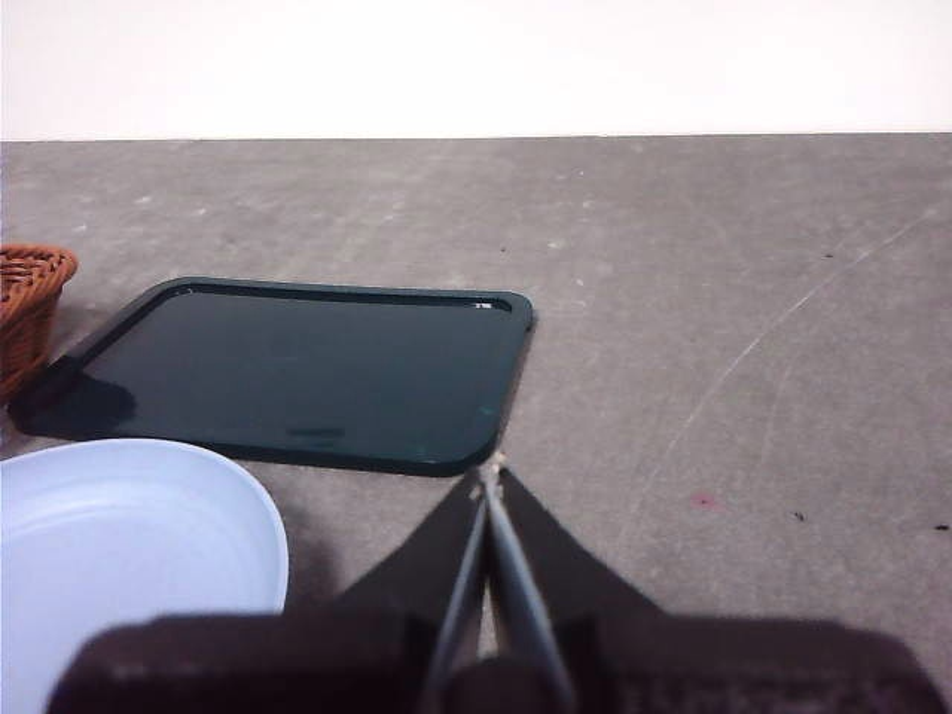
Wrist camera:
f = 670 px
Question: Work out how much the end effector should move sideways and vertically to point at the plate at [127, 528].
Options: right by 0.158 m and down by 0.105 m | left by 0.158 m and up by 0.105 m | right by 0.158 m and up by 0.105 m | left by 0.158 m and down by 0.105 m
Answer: left by 0.158 m and down by 0.105 m

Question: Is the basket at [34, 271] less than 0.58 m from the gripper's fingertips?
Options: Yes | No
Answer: Yes

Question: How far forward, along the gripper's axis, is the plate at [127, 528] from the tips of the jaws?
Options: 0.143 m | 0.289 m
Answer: 0.143 m

